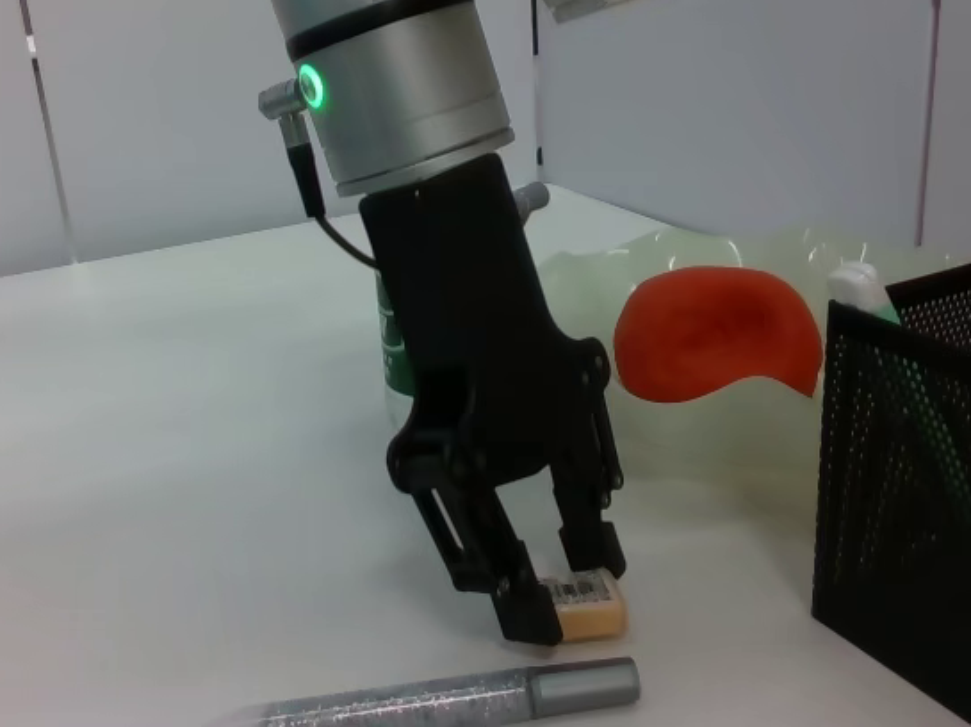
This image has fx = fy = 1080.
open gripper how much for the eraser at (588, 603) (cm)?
About 2.3 centimeters
